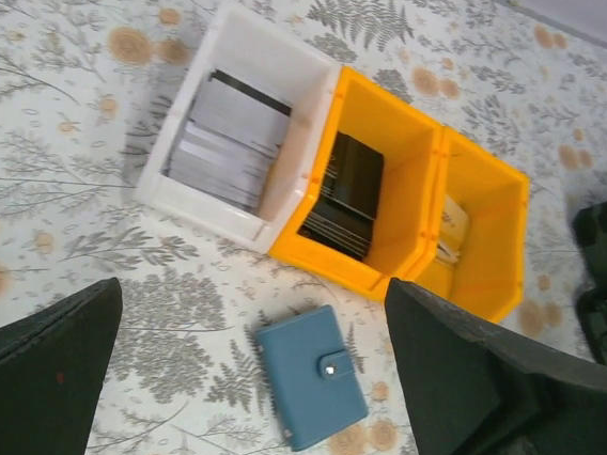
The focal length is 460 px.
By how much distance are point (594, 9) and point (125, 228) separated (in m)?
0.808

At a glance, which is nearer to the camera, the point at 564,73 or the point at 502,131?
the point at 502,131

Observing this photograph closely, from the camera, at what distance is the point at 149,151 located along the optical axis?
396 mm

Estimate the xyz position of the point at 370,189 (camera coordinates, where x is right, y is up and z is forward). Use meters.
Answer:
(0.068, 0.039, 0.486)

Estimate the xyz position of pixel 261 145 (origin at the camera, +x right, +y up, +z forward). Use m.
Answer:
(-0.041, 0.078, 0.441)

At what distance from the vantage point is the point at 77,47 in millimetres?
389

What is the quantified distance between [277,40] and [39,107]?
0.208m

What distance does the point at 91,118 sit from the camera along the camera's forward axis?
0.379 metres

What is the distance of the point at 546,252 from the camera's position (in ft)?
2.020

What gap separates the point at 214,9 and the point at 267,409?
15.50 inches

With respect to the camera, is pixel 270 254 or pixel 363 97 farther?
pixel 363 97

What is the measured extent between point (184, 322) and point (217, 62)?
0.797 feet

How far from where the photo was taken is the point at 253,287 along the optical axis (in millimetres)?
410

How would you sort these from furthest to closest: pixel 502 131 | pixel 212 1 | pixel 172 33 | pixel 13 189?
pixel 502 131
pixel 212 1
pixel 172 33
pixel 13 189

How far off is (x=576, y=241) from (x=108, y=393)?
2.008ft

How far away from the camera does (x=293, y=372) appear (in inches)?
15.15

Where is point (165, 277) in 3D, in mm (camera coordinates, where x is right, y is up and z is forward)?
(-116, -42, 375)

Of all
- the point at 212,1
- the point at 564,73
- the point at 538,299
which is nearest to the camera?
the point at 212,1

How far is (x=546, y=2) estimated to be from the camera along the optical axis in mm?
749

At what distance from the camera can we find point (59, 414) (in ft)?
0.318

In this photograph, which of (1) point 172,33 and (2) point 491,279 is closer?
(1) point 172,33

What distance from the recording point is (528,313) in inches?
22.42

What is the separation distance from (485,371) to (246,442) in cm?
33.2
